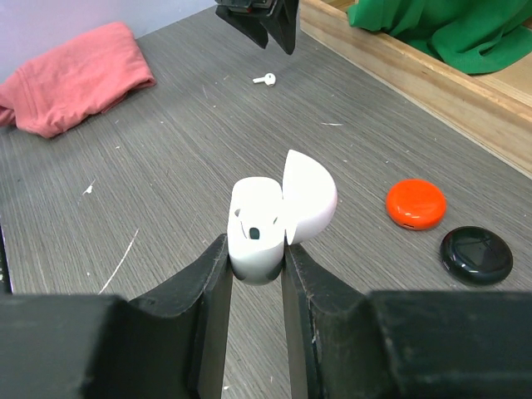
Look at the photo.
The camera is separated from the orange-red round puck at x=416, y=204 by 11.0 inches.
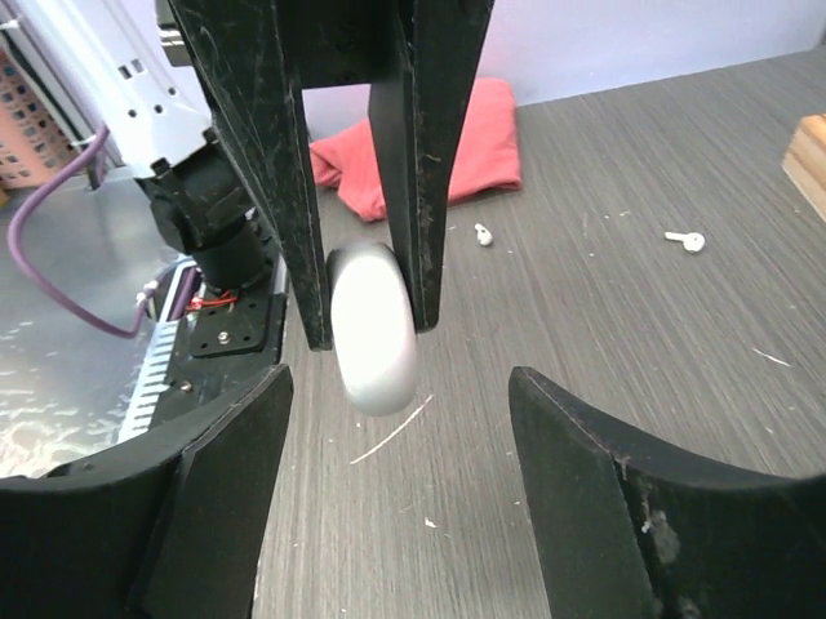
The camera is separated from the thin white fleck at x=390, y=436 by 14.6 inches.
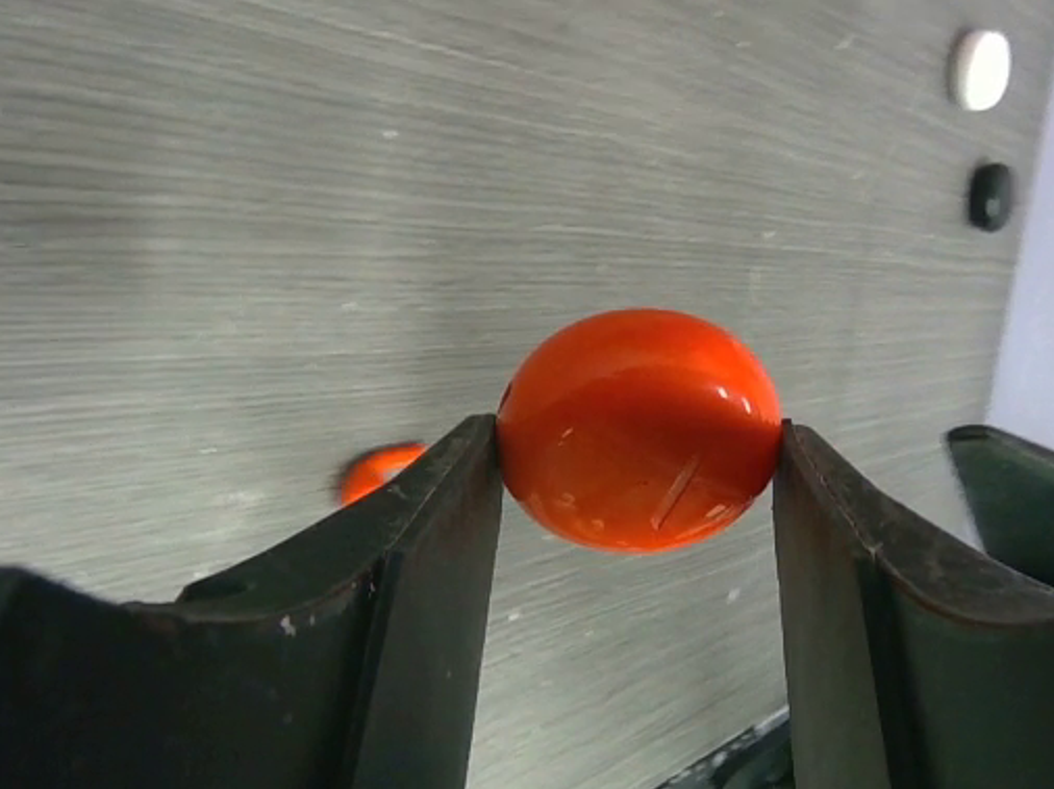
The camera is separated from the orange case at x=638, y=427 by 5.1 inches.
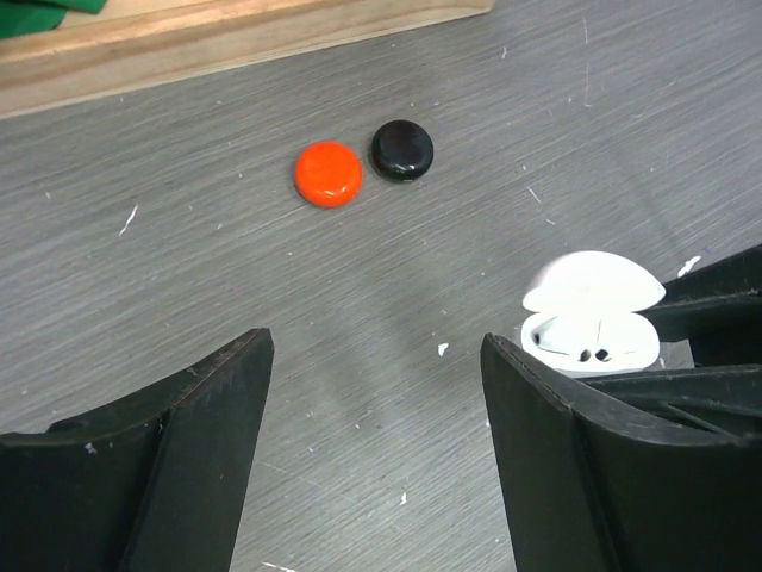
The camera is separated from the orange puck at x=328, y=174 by 13.3 inches.
